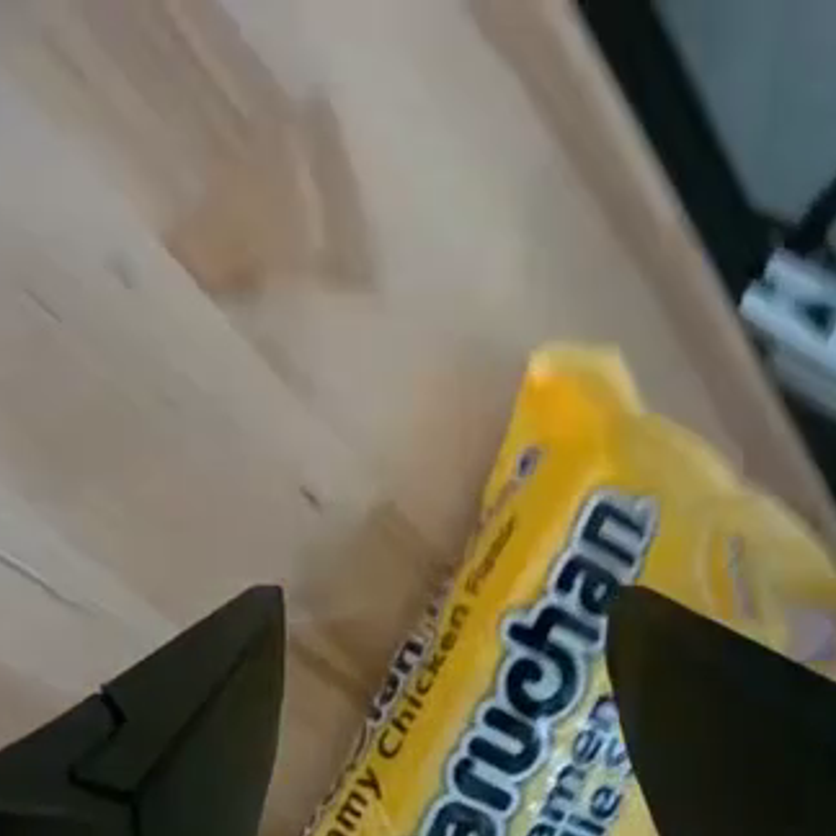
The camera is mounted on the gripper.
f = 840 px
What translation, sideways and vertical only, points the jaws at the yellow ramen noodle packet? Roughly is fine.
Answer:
right 0.01 meters; down 0.05 meters
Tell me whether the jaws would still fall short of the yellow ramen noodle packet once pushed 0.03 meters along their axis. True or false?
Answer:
false
